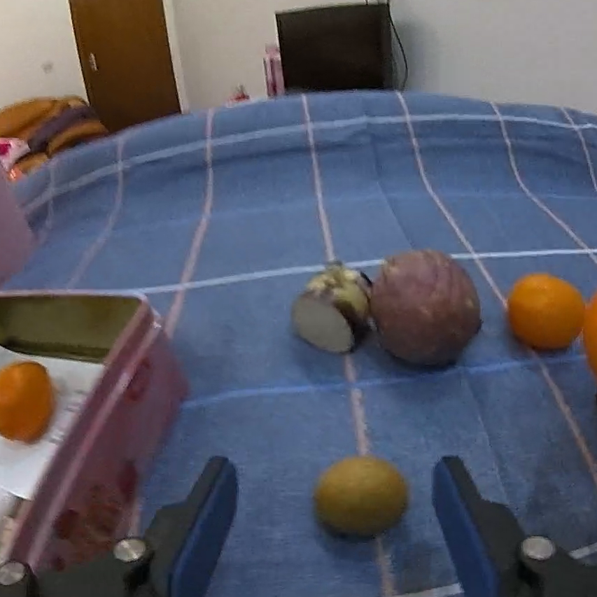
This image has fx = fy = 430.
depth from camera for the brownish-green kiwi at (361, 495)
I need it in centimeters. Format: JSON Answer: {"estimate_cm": 12.4}
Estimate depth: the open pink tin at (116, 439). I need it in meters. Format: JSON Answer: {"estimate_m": 0.135}
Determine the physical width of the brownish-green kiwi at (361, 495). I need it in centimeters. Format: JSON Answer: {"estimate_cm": 3.0}
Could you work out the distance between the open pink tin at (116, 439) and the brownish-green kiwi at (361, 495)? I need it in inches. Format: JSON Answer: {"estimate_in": 3.4}
